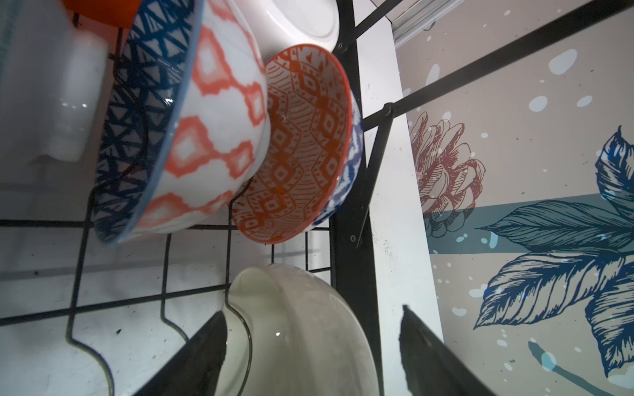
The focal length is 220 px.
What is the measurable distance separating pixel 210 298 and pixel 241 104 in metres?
0.140

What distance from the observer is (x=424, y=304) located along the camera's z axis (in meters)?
0.391

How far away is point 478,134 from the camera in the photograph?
0.440m

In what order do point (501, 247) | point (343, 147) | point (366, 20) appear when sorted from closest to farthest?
point (343, 147)
point (366, 20)
point (501, 247)

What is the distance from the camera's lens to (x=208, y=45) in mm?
64

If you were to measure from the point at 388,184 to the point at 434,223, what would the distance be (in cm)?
21.1

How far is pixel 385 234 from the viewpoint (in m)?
0.340

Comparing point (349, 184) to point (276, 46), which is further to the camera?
point (276, 46)

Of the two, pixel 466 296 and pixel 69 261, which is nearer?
pixel 69 261

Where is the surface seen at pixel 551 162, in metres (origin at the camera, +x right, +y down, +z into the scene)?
(0.387, -0.050, 0.365)

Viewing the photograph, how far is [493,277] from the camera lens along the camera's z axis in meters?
0.425

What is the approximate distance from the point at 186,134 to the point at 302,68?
0.328ft

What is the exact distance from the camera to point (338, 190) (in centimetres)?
11.2

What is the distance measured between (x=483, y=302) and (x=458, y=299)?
1.77 inches

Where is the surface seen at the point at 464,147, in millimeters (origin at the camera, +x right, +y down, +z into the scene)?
(305, -92, 459)

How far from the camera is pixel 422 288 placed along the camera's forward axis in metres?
0.395

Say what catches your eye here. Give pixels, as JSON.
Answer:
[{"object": "glossy cream bowl", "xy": [319, 342]}, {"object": "dish rack", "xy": [345, 268]}]

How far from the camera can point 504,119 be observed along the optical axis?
0.409 meters
